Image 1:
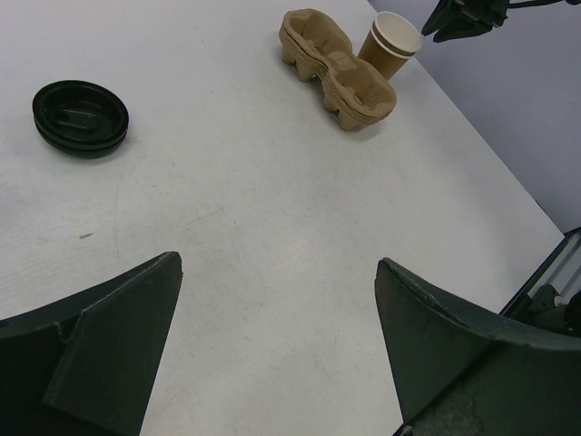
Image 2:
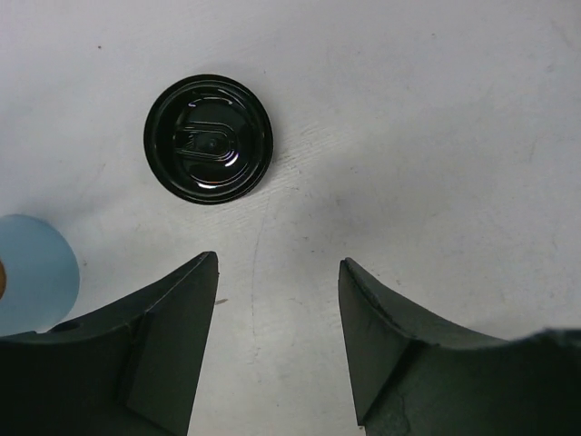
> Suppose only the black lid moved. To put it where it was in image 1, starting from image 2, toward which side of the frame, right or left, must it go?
Left.
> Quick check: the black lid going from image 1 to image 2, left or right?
Right.
